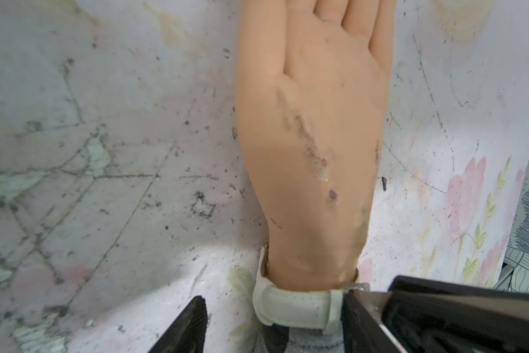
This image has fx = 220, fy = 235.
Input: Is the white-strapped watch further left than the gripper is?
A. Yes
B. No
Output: B. No
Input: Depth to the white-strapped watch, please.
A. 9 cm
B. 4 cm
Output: A. 9 cm
